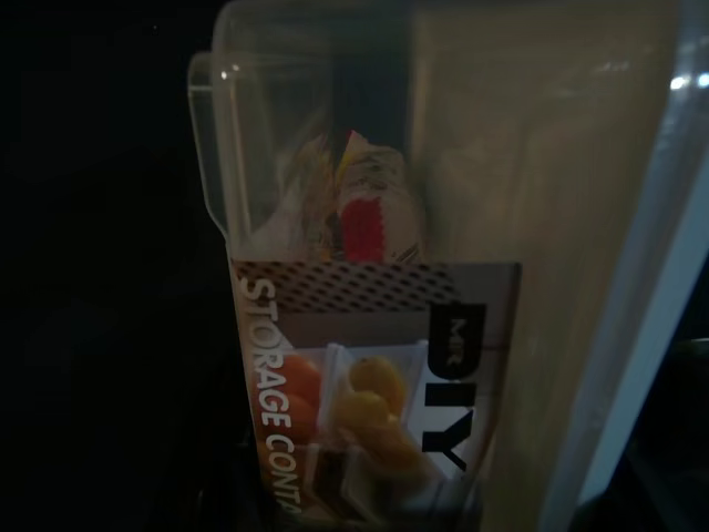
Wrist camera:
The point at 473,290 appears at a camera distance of sixty-one millimetres.
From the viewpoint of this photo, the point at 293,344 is sixty-four millimetres away.
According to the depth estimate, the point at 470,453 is sixty-six millimetres from the camera.
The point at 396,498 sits sixty-eight millimetres from the camera.
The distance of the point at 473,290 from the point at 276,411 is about thirty-three millimetres.
